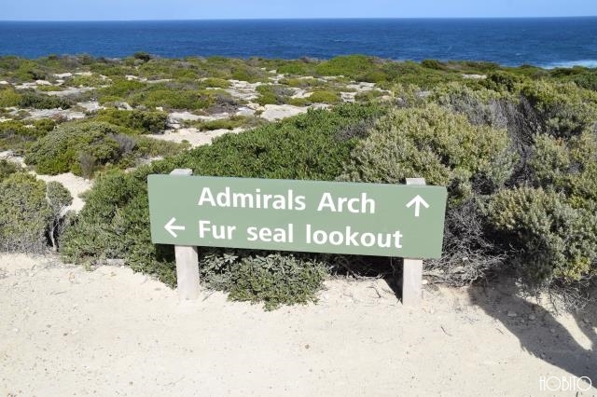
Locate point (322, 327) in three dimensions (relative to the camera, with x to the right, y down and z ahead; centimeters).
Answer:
(20, 110, 460)

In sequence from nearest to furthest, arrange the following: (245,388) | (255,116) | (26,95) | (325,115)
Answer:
(245,388), (325,115), (255,116), (26,95)

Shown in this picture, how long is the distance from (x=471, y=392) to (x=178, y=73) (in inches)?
1287

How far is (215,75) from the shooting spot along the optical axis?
33.8 meters

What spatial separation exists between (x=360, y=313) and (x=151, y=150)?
8846mm

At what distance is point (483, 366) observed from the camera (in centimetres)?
408

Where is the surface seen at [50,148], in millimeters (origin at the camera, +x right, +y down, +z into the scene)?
(-5324, -1073, 11625)

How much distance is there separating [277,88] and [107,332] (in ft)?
74.3

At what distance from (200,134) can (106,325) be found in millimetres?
11137

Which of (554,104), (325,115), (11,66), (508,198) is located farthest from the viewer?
(11,66)

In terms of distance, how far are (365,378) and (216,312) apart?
1515 mm

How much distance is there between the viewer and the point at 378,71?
37.6 meters

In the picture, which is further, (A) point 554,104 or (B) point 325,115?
(B) point 325,115

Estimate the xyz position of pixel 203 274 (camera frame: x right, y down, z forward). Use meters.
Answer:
(-0.92, 0.74, 5.28)

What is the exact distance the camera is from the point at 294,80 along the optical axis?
3041 cm

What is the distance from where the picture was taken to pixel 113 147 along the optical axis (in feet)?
38.3

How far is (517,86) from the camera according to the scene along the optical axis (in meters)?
8.85

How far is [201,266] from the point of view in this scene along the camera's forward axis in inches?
208

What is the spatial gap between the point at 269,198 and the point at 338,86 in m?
25.7

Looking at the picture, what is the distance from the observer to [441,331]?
4.51 m

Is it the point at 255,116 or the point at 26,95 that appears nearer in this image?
the point at 255,116

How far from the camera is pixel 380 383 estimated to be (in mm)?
3936

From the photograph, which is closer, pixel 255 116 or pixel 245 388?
pixel 245 388
